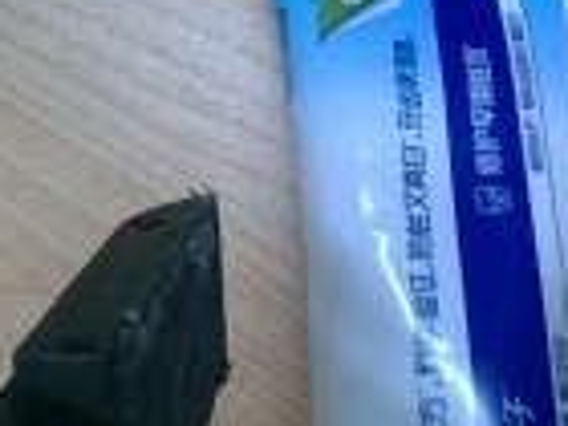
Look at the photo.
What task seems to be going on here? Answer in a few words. Possibly picking up a toothpaste tube
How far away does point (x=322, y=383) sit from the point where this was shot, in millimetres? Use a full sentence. In camera coordinates, point (x=322, y=383) has a depth of 118 mm.
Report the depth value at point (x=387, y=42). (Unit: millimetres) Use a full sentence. Point (x=387, y=42) has a depth from the camera of 137 mm.
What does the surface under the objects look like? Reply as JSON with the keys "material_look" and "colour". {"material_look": "wood grain", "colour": "light brown"}
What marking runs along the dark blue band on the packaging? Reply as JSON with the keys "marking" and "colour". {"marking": "Chinese characters", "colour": "white"}
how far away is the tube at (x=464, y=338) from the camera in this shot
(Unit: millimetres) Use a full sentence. The tube at (x=464, y=338) is at a depth of 113 mm.
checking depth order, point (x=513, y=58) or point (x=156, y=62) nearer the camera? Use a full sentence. Of point (x=513, y=58) and point (x=156, y=62), nearest the camera position is point (x=513, y=58).
